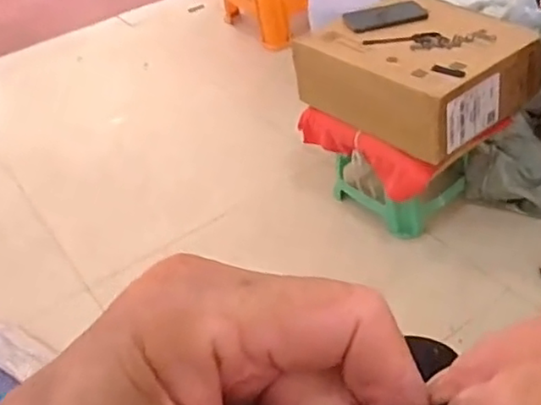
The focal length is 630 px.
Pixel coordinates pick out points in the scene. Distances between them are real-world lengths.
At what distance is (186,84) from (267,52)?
0.952ft

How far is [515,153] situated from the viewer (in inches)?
51.12

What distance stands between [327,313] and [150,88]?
201.8 cm

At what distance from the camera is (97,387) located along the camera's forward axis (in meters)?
0.136

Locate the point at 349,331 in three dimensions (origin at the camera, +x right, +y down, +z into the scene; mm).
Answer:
(18, 29, 140)

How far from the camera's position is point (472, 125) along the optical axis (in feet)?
3.683

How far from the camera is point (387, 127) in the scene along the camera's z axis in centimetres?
116.9

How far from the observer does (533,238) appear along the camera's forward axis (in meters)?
1.179

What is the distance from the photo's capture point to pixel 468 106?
1.083 metres

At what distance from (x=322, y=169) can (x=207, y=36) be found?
1010 millimetres

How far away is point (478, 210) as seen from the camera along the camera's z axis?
4.191 ft

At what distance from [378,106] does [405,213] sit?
0.263 m

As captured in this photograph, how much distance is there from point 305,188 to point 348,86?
0.349 meters

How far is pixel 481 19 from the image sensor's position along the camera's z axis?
4.133ft

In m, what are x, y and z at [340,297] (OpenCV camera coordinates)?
(0.016, 0.021, 0.142)

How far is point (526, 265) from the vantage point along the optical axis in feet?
3.786

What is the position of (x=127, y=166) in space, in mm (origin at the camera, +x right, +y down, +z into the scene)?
(-364, -97, 1791)
